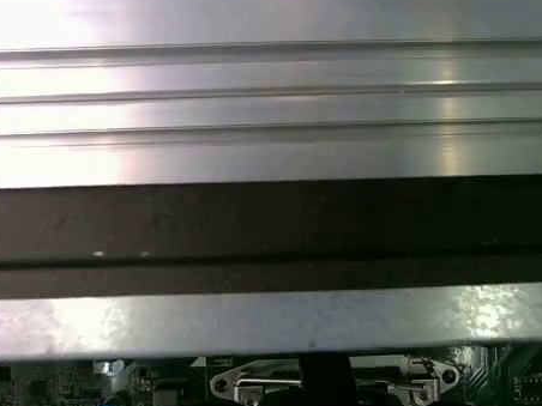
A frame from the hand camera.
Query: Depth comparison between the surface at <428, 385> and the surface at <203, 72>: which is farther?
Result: The surface at <203, 72>.
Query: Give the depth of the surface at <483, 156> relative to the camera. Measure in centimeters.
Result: About 22.9 cm.
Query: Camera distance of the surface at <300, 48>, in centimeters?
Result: About 22.8 cm.
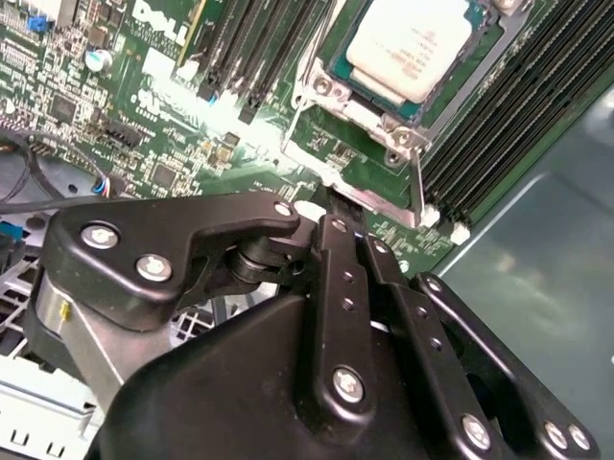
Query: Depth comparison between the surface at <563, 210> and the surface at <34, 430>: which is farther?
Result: The surface at <34, 430>.
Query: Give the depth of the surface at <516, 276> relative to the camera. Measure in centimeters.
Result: About 17.5 cm.
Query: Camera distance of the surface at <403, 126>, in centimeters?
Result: About 18.4 cm.
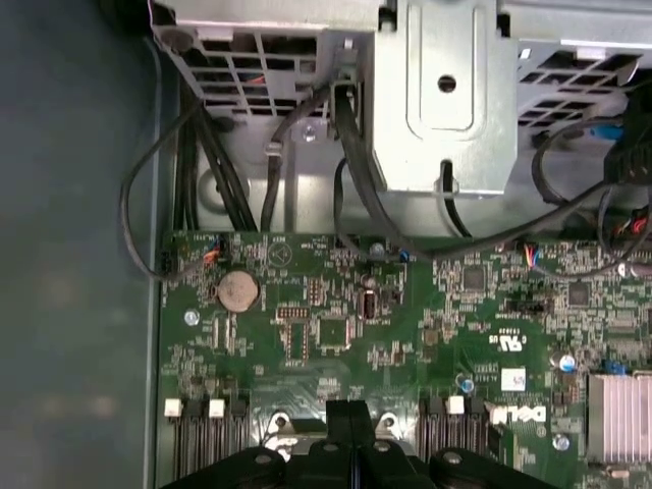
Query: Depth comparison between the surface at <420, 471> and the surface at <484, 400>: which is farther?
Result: The surface at <484, 400>.
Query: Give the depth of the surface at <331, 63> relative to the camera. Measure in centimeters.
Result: About 15.6 cm.
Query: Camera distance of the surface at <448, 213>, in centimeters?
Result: About 22.0 cm.
